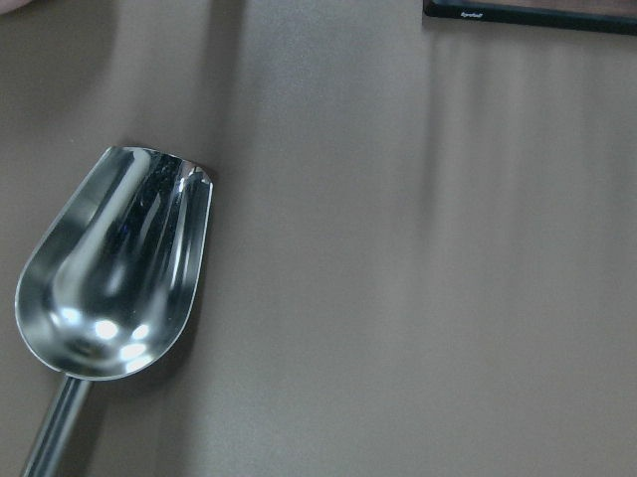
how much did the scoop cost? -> can't tell from a photo
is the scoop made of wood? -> no, it's shiny metal
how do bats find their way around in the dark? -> most of them use echolocation, listening for echoes of their own calls.
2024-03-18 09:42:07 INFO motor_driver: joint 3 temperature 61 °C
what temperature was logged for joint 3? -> 61 °c
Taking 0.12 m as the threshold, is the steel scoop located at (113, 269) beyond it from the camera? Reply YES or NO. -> YES.
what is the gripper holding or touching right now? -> it doesn't look like it's holding or touching anything in view.
